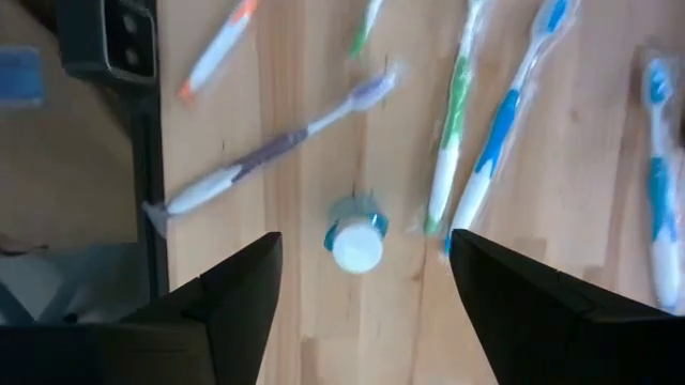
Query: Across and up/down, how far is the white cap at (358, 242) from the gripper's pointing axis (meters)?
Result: 0.003 to the left; 0.020 down
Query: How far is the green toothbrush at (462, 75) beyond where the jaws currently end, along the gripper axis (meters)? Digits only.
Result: 0.144
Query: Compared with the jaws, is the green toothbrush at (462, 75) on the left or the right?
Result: right
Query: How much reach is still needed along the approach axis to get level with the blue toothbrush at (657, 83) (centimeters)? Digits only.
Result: 13.6
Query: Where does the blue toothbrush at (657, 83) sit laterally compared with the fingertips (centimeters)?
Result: 19.3 to the right
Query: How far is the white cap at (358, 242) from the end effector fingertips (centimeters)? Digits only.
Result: 4.5
